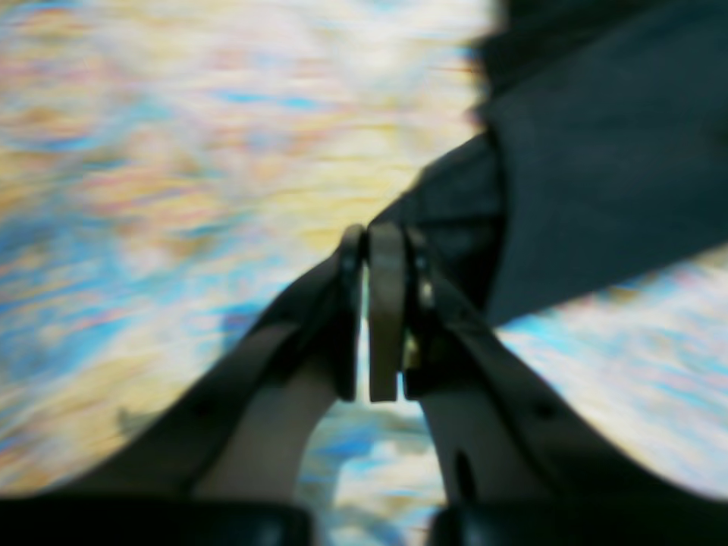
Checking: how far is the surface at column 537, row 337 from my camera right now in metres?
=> about 0.222 metres
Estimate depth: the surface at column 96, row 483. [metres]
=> about 0.051 metres
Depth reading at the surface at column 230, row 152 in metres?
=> about 0.243 metres
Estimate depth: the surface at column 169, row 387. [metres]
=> about 0.243 metres
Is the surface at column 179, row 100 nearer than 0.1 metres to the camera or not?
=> no
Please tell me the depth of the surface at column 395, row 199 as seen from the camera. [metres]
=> about 0.233 metres
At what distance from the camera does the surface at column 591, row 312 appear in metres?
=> about 0.222 metres
